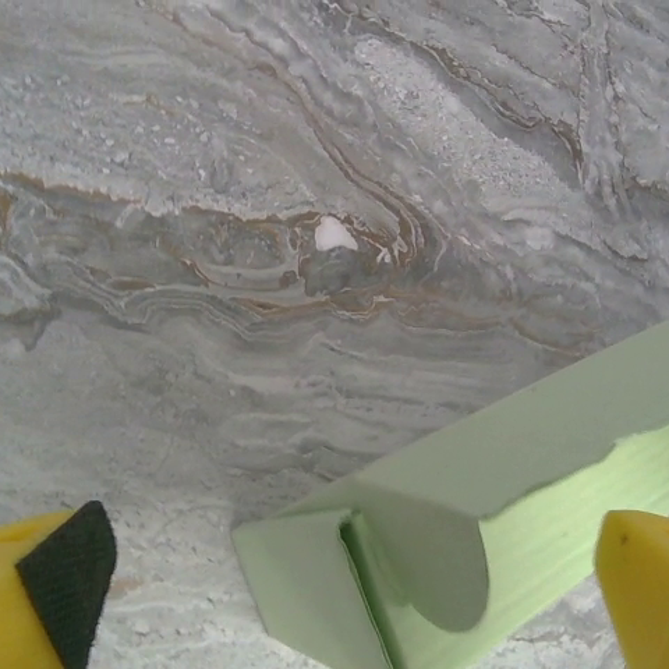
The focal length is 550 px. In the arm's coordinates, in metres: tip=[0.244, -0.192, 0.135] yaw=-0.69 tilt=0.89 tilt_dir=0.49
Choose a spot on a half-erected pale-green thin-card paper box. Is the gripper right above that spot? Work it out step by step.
Half-erected pale-green thin-card paper box: pixel (420, 558)
Spot straight below the gripper: (204, 539)
Gap right in the picture ≈ 0.019 m
Gap up in the picture ≈ -0.003 m
Picture right, in the arm's axes = (cos(yaw), sin(yaw)) = (cos(-0.69), sin(-0.69)) = (0.771, -0.637)
Picture up, in the arm's axes = (-sin(yaw), cos(yaw)) = (0.637, 0.771)
Move = gap right * picture right + gap up * picture up = 0.019 * (0.771, -0.637) + (-0.003) * (0.637, 0.771) = (0.013, -0.014) m
New position = tip + move = (0.244, -0.192) + (0.013, -0.014) = (0.257, -0.206) m
Distance to move = sqrt(0.013^2 + (-0.014)^2) = 0.019 m
Lined up (within 0.02 m)? 0.019 < 0.02, so yes
